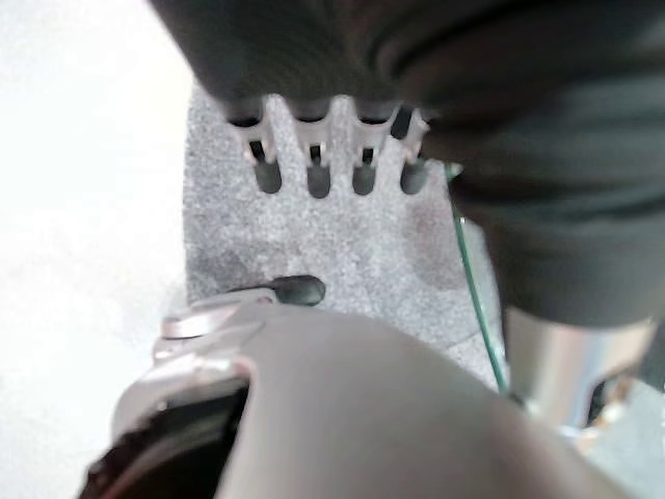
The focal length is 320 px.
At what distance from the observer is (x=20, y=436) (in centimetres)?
59.4

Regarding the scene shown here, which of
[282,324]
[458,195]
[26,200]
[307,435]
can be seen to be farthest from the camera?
[26,200]

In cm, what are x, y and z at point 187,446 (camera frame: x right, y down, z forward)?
(-3.7, 4.4, 8.0)

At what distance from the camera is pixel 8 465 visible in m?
0.592

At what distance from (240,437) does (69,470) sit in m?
0.792

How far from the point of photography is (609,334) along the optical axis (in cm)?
6.7

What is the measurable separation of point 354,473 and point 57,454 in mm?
815

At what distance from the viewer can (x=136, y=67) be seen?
60.5cm

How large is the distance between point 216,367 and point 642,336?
13.7cm

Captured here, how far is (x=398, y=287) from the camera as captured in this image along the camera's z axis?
2.263 ft

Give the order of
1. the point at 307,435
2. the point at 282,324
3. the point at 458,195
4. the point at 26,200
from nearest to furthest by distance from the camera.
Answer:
the point at 458,195, the point at 307,435, the point at 282,324, the point at 26,200

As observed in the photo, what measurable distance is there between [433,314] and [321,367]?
64.0 centimetres

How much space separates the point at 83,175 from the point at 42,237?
5.32 inches

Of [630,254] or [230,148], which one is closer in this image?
[630,254]

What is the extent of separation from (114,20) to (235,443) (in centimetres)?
81.7

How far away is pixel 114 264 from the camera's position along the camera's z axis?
2.008 feet

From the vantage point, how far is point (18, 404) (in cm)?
59.3

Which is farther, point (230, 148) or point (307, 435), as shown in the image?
point (230, 148)

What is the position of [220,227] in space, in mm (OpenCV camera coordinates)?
(-231, -81, 636)

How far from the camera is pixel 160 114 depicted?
0.614 m

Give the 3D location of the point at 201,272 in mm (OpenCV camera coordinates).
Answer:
(-268, 8, 634)

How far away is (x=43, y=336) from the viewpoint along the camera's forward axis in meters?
0.597

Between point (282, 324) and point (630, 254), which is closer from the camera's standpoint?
point (630, 254)
